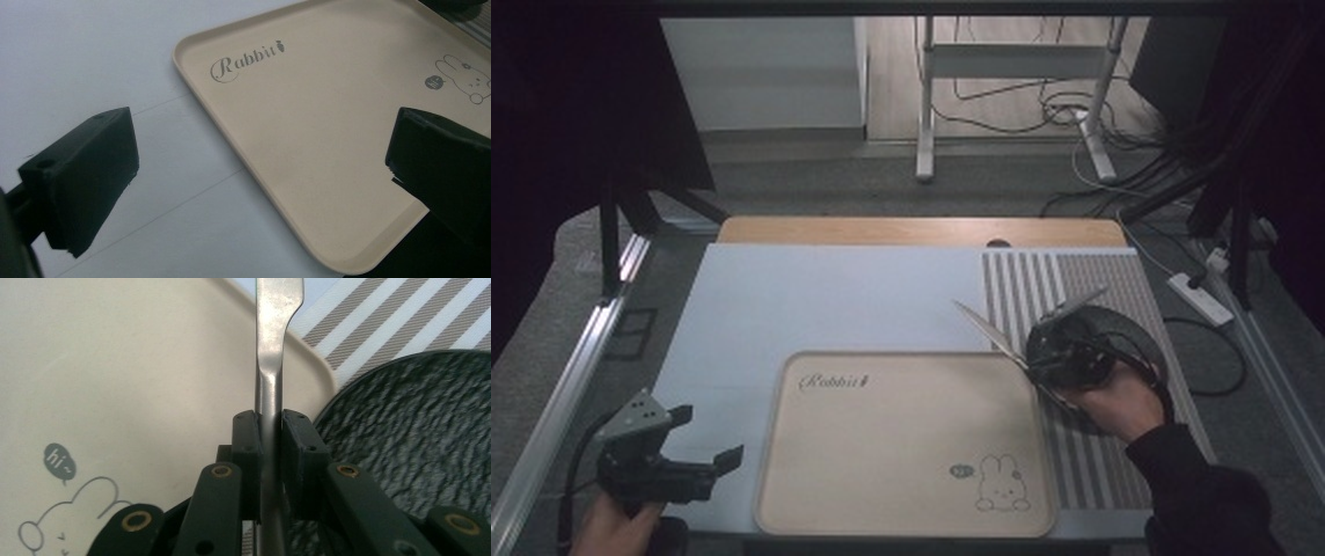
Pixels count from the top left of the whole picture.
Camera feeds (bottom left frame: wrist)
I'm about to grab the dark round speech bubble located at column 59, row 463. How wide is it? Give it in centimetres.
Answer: 1.8 centimetres
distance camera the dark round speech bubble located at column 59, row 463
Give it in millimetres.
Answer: 180 millimetres
